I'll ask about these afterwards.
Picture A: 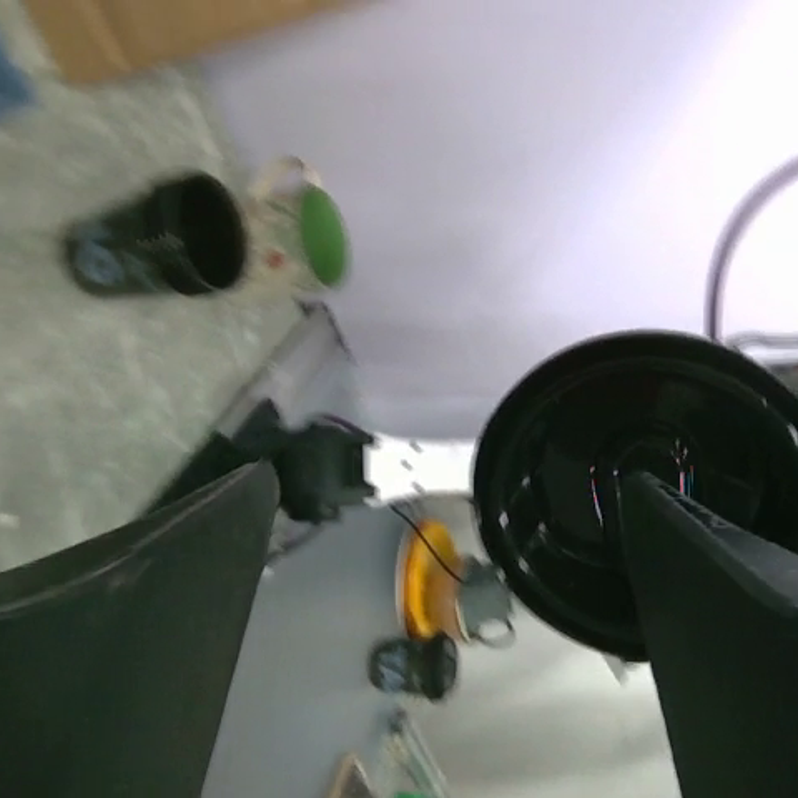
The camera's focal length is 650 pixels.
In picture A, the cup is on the left.
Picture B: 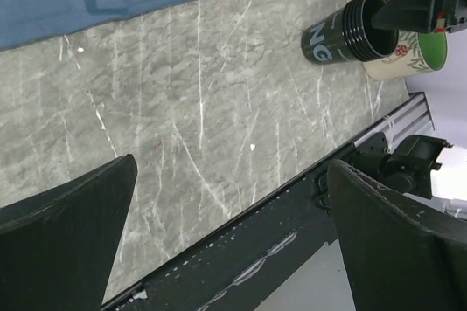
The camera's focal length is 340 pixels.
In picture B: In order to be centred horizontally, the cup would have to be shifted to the left.
